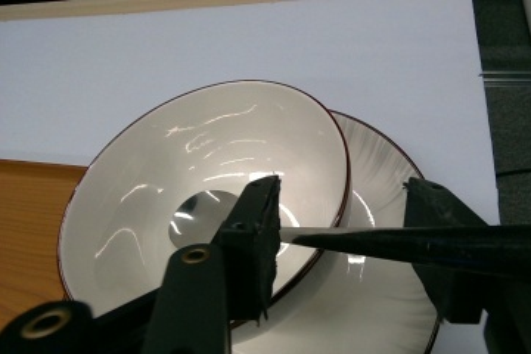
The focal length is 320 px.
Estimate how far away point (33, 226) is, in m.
0.220
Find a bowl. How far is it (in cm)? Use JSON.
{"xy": [238, 132], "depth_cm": 16.5}
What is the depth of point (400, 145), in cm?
21.6
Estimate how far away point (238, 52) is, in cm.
30.9
